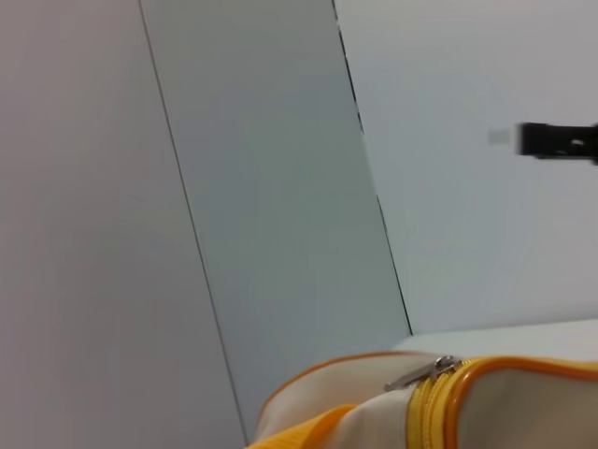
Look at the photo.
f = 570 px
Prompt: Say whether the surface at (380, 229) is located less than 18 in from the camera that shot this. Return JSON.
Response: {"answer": false}

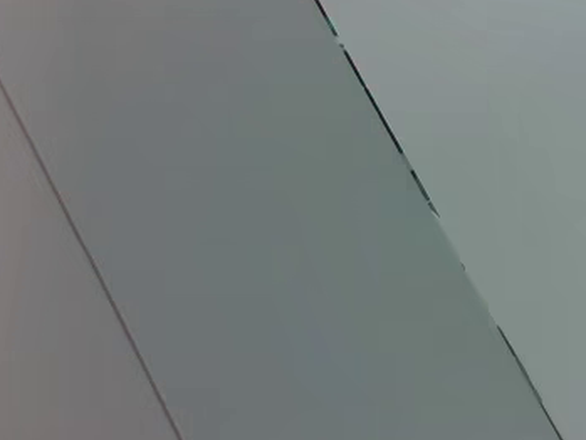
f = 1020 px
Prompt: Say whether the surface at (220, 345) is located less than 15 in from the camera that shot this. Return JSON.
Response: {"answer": false}

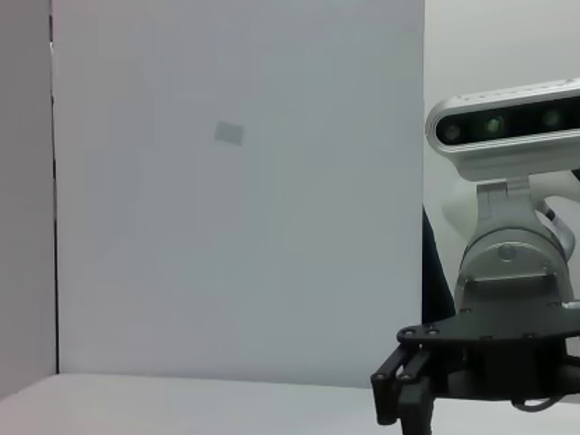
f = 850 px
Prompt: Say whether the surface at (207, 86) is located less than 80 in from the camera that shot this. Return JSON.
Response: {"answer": true}

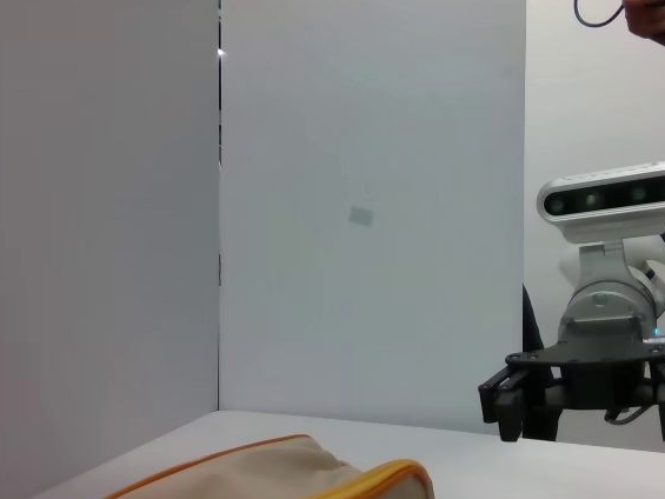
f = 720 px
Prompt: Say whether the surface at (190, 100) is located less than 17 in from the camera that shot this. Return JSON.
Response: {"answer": false}

